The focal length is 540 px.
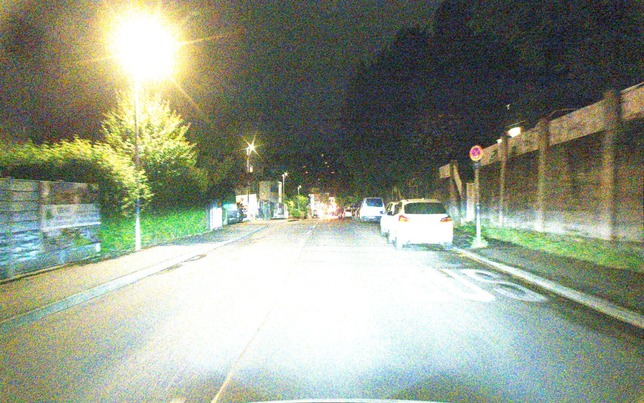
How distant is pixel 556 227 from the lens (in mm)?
14383

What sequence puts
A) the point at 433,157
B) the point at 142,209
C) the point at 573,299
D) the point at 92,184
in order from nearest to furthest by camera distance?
the point at 573,299 < the point at 92,184 < the point at 142,209 < the point at 433,157

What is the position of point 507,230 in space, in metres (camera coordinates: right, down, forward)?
(5.99, 1.01, 17.95)

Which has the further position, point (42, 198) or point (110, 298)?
point (42, 198)

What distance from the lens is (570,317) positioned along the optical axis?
7.08 metres

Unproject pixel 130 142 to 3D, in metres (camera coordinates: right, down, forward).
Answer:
(-6.47, -1.75, 17.79)

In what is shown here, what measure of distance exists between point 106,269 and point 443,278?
7269mm

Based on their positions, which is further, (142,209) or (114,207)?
(142,209)

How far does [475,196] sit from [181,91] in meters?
15.0

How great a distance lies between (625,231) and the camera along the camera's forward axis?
10.9 meters

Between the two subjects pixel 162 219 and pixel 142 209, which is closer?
pixel 142 209

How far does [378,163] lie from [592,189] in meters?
37.6

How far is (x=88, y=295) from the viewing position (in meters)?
9.43

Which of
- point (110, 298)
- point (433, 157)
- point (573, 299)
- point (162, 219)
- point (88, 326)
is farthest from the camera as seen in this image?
point (433, 157)

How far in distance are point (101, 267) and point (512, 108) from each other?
24729 millimetres

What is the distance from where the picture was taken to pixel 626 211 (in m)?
10.9

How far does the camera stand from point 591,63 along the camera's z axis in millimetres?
18653

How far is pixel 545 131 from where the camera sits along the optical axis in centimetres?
1523

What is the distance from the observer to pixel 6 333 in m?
6.92

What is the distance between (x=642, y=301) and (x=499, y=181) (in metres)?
12.5

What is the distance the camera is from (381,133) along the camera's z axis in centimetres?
4348

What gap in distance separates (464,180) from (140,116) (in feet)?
52.5

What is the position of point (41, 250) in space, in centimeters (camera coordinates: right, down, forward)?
(-620, 107, 1173)
